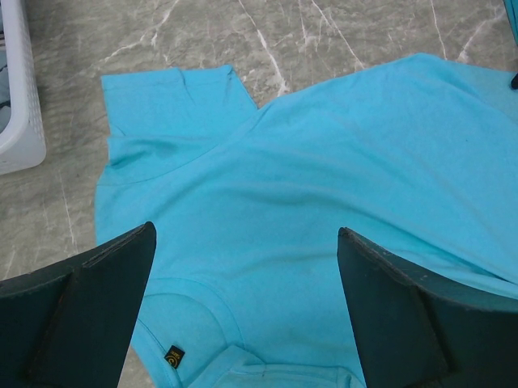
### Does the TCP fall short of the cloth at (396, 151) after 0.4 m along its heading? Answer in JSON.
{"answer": false}

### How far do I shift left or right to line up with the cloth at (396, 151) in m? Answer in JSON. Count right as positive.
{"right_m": 0.175}

